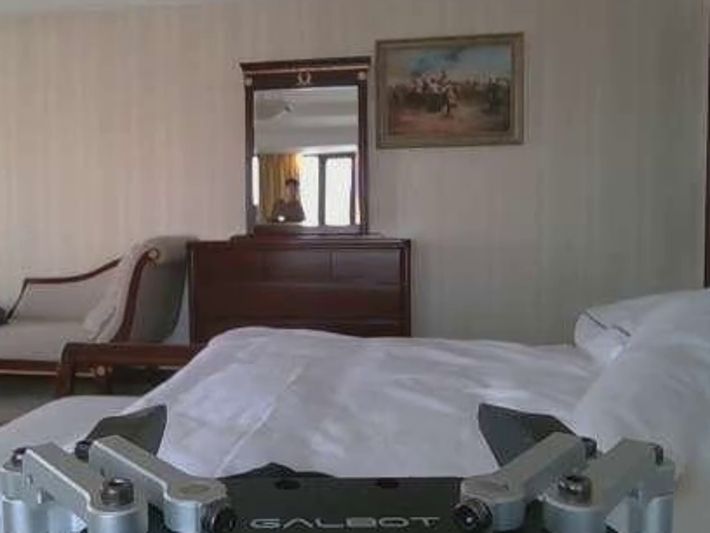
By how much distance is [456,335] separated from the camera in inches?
154.14

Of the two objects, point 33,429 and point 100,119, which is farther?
point 100,119

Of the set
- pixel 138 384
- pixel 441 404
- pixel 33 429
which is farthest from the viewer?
pixel 138 384

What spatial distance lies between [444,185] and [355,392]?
8.856ft

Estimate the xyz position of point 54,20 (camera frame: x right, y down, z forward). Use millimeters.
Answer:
(-1809, -1489, 3959)

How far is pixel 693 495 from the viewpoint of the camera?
0.467 m

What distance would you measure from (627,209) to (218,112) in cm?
233.4

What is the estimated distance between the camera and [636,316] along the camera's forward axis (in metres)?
1.687

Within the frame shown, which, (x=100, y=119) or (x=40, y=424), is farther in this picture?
(x=100, y=119)

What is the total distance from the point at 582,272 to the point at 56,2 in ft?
11.263

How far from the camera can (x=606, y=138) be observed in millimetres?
3829

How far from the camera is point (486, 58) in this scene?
3.836m

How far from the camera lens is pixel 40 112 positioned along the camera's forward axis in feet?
13.118

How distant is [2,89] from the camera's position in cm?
400.1

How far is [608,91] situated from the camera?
12.512ft

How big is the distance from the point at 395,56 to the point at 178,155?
4.505ft

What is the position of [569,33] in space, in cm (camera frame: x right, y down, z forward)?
(115.1, -125.5, 380.8)

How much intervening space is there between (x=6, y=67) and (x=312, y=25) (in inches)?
74.71

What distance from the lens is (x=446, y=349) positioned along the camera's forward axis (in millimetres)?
1753

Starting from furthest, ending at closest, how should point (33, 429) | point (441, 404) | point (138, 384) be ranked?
point (138, 384) → point (33, 429) → point (441, 404)

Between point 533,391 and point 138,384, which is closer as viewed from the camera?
point 533,391

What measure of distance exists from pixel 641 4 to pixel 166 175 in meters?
2.771

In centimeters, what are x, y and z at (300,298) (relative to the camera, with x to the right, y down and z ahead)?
(-28.4, 16.4, 350.6)
